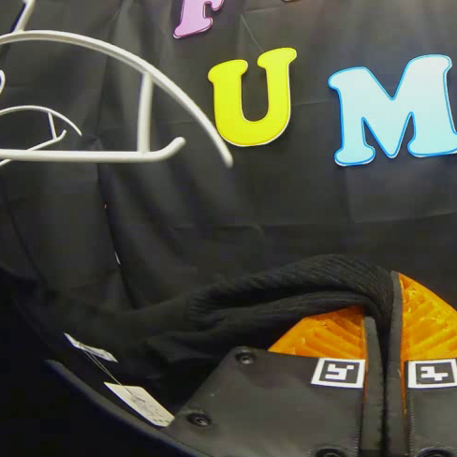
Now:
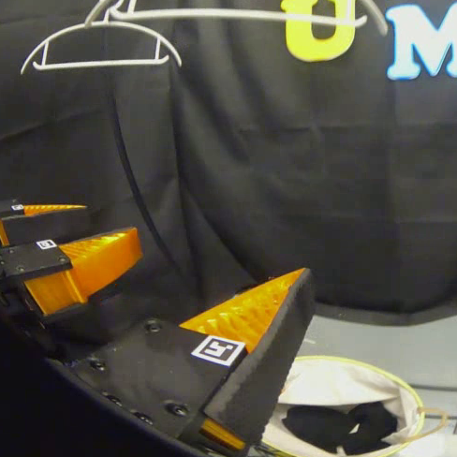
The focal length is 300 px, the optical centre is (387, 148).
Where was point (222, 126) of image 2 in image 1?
[157, 221]
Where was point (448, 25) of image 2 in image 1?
[405, 90]
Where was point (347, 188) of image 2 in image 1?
hidden
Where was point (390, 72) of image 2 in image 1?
[339, 157]
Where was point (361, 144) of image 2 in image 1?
[311, 246]
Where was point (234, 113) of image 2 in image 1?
[167, 207]
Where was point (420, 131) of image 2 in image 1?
[382, 227]
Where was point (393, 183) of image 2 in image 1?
hidden
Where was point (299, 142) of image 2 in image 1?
[239, 244]
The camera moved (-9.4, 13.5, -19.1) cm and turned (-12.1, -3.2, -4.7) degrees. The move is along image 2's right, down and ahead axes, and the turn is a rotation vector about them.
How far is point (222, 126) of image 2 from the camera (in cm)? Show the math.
Same point in image 1: (157, 221)
Lens distortion: too large to triangulate
Depth ≈ 99.0 cm
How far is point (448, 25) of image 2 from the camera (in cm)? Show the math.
Same point in image 1: (405, 90)
Lens distortion: too large to triangulate
Depth ≈ 93.6 cm
